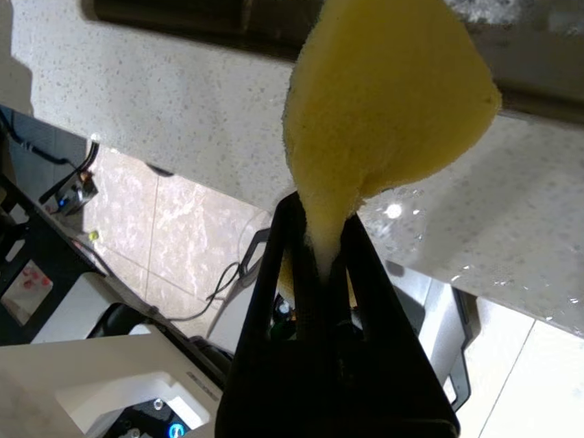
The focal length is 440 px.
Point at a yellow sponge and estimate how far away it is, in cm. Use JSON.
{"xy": [384, 96], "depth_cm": 10.1}
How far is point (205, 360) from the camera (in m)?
0.487
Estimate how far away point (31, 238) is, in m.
0.522
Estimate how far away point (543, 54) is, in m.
0.392
